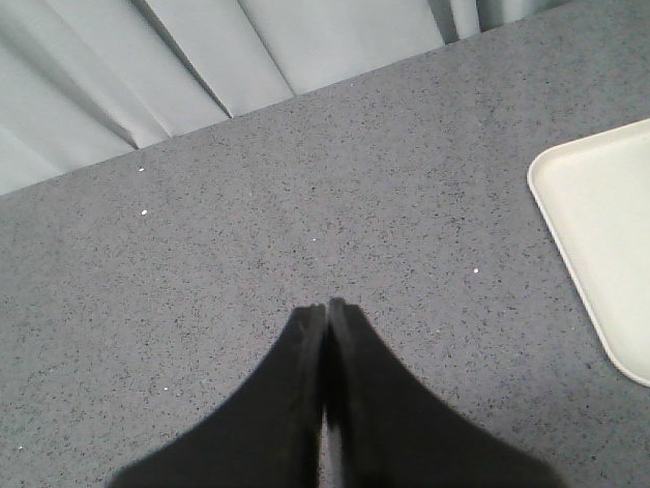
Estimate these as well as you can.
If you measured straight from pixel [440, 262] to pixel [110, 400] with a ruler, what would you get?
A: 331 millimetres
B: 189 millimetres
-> A
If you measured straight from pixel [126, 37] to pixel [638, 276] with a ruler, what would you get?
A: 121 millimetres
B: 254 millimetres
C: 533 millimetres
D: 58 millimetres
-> C
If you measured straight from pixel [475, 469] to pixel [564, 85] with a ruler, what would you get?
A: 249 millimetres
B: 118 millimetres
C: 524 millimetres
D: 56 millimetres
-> C
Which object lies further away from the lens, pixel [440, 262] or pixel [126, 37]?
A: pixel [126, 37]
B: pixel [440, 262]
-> A
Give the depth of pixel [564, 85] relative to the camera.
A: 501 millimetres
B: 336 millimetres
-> A
